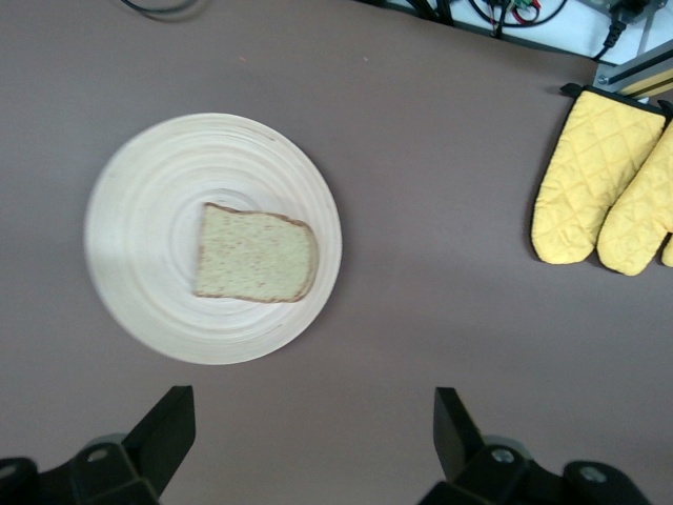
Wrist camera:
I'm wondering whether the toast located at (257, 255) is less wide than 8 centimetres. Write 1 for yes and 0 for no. 0
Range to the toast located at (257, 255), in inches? about 19.6 inches
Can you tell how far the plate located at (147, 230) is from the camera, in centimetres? about 50.5 centimetres
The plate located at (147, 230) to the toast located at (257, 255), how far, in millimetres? about 141 millimetres
